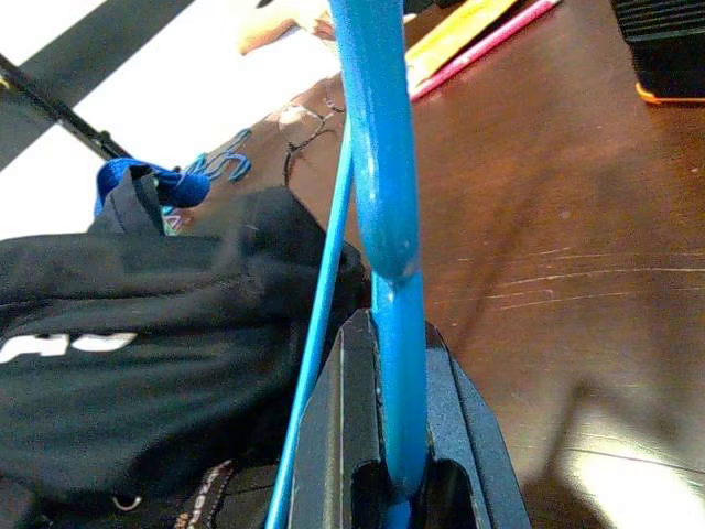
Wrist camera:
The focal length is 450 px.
Point (483, 324) is how far from the camera?
a. 199 mm
b. 135 mm

a

Find the depth of point (102, 227).
a. 345 mm
b. 599 mm

a

Find the depth of point (532, 256).
a. 127 mm
b. 208 mm

b

